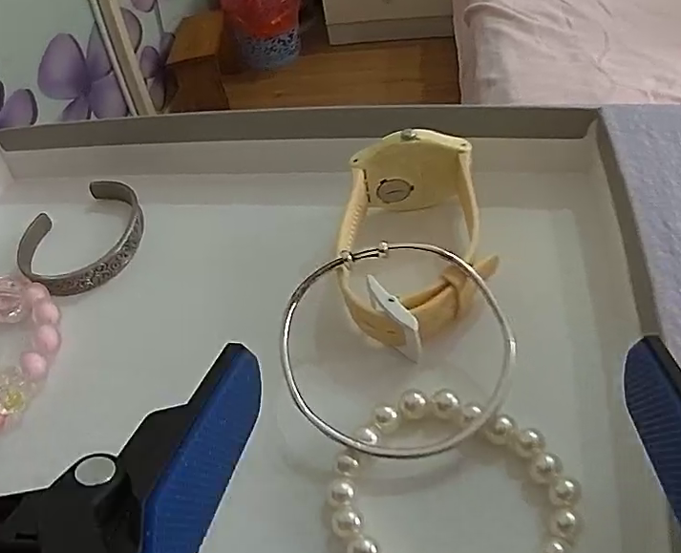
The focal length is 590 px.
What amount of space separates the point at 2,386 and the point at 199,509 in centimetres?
16.4

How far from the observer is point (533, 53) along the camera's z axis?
87.1cm

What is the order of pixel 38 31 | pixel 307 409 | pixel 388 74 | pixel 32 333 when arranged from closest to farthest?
pixel 307 409
pixel 32 333
pixel 38 31
pixel 388 74

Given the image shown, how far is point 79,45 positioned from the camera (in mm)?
1261

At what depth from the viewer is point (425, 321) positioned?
0.187 meters

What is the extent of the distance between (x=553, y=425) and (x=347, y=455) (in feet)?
0.206

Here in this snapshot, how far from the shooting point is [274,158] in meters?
0.264

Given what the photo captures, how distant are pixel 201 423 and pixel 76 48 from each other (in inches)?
56.43

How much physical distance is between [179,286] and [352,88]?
60.29 inches

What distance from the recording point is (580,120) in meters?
0.221

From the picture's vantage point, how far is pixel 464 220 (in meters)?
0.224

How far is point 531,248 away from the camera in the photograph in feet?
0.708

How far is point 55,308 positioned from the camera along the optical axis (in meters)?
0.230

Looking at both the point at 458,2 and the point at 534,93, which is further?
the point at 458,2

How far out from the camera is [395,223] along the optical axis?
230mm

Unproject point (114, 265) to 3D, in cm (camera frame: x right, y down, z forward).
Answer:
(-9.8, -0.2, 24.2)

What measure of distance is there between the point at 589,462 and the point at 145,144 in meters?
0.238

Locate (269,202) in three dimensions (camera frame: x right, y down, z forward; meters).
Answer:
(-0.031, -0.032, 0.257)

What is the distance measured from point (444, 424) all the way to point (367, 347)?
0.041 m

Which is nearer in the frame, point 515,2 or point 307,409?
point 307,409

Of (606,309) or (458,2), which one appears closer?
(606,309)

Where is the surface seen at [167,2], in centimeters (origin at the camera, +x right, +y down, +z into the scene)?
(-55.7, -80.5, 160.9)

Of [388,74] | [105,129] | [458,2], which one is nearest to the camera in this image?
[105,129]
